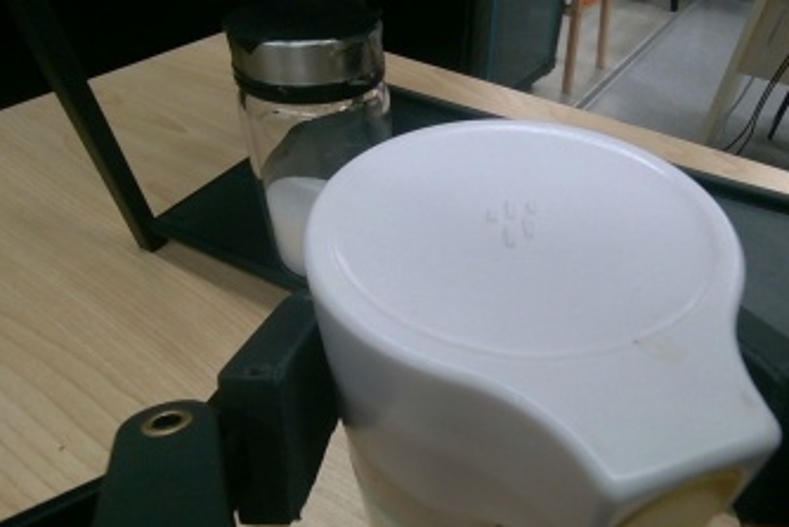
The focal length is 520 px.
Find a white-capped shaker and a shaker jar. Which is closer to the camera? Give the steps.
White-capped shaker: at (525, 258), depth ≈ 5.7 cm
Shaker jar: at (305, 43), depth ≈ 16.6 cm
Comparison: 5.7 < 16.6
Closer to the camera: white-capped shaker
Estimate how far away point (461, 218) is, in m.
0.062
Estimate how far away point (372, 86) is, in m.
0.188
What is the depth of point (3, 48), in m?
0.543
